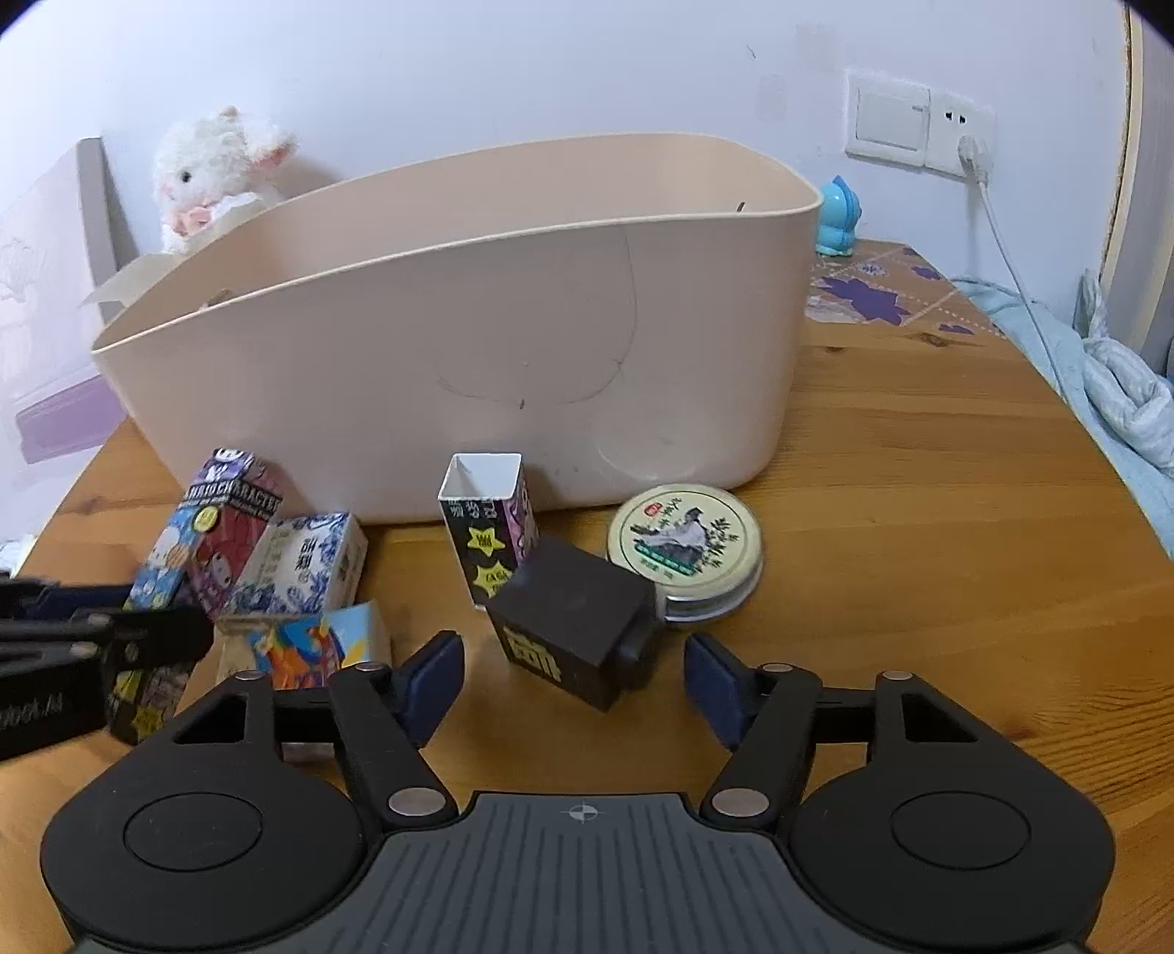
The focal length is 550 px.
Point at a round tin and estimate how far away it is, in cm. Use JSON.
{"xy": [690, 538], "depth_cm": 17.9}
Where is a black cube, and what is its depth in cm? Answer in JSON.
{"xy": [572, 617], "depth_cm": 14.9}
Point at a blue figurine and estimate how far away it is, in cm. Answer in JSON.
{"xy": [841, 207], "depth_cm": 36.6}
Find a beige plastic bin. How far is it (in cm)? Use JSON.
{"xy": [585, 306], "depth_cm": 14.5}
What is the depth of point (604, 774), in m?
0.15
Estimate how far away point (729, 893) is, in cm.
4.3
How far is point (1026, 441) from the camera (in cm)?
22.6
